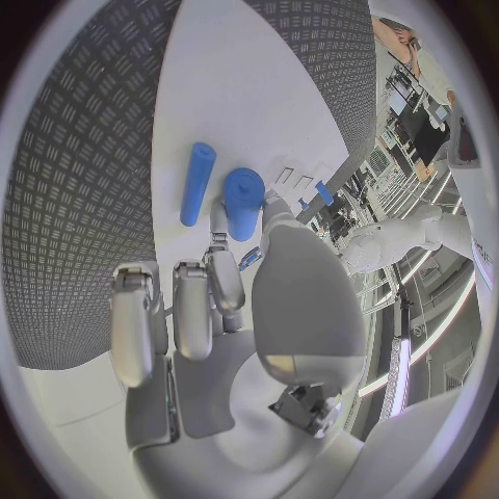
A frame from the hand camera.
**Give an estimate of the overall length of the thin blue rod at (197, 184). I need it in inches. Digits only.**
2

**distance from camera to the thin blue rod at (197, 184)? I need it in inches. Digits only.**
3

